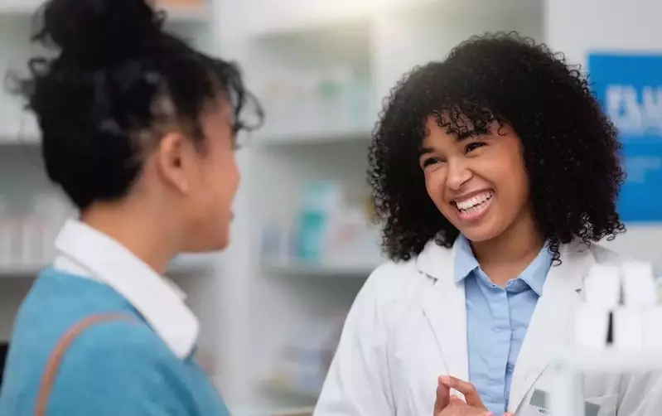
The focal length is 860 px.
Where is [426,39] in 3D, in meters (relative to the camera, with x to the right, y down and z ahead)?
(0.32, -0.56, 2.87)

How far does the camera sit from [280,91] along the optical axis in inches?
135

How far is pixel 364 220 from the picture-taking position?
10.6 feet

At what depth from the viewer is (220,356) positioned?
346 cm

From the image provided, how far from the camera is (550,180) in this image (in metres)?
1.61

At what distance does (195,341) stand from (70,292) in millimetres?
161

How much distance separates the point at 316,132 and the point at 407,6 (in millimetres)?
636

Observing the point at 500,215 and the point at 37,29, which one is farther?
the point at 500,215

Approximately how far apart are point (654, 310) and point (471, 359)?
0.55 meters

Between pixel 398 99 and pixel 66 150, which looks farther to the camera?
pixel 398 99

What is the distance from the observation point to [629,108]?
2381 millimetres

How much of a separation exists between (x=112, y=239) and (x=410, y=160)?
2.88 ft

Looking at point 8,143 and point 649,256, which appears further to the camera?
point 8,143

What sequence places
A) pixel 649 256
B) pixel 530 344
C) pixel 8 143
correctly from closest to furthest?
pixel 530 344 → pixel 649 256 → pixel 8 143

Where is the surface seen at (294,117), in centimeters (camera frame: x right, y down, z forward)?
(-14, -35, 338)

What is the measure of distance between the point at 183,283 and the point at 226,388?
1.49ft

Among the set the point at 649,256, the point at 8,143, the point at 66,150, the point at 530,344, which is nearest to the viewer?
the point at 66,150

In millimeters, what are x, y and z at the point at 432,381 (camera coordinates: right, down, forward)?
(190, 323, 1605)

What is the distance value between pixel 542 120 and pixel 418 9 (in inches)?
54.3

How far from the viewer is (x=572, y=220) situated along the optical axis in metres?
1.62

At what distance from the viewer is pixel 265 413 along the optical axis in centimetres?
329

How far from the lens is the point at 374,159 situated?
1821 mm

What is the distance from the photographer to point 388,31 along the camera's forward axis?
2.97 metres
